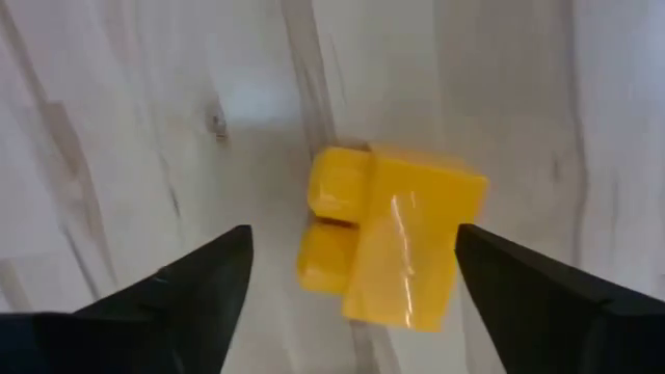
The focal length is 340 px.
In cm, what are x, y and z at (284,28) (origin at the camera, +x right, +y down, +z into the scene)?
(-1.9, -6.2, 13.5)

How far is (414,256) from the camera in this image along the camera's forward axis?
0.388ft

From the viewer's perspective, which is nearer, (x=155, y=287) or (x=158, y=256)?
(x=155, y=287)

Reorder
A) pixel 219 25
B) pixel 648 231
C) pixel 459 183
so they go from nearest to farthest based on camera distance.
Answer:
pixel 459 183 < pixel 219 25 < pixel 648 231

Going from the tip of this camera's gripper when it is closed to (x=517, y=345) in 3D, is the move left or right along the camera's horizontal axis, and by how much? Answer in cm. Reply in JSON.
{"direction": "right", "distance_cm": 3.4}

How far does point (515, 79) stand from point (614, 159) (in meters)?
0.059

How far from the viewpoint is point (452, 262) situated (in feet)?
0.393

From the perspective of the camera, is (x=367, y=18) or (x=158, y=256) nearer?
(x=367, y=18)

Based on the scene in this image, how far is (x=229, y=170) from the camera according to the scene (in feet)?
0.497

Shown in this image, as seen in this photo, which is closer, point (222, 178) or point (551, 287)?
point (551, 287)

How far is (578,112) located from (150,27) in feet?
0.593

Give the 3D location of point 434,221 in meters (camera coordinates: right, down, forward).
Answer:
(0.035, 0.013, 0.115)

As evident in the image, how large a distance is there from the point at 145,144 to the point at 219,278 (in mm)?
98

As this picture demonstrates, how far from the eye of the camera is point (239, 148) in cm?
14.9

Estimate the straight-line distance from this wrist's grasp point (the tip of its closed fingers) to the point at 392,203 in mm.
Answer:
17

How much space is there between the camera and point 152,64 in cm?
14.0

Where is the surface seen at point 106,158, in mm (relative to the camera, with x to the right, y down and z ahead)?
(-101, -12, 151)

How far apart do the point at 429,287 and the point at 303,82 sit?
9.4 centimetres

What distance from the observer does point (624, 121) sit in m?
0.143

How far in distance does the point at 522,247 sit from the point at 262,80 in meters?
0.112

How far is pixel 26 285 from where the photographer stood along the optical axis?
17.0cm

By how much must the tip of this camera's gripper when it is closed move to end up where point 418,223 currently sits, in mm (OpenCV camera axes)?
(19, -5, 6)

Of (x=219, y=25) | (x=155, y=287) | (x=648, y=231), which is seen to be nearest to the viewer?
(x=155, y=287)

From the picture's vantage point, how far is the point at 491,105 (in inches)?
5.59

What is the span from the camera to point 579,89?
0.139 metres

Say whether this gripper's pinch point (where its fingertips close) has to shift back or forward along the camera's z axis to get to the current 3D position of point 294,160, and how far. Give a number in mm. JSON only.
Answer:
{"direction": "forward", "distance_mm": 41}
